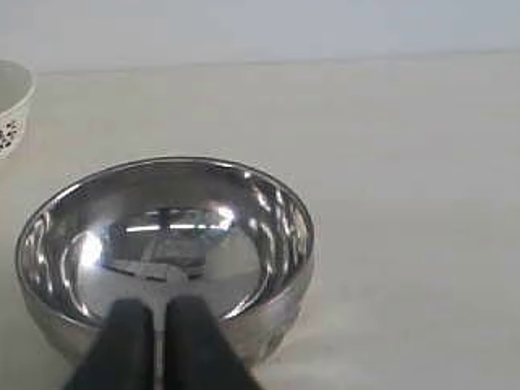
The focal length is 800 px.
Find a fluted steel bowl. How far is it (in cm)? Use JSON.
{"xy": [154, 230], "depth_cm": 41.2}
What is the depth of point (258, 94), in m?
0.650
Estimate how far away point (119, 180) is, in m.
0.415
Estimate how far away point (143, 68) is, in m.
0.718
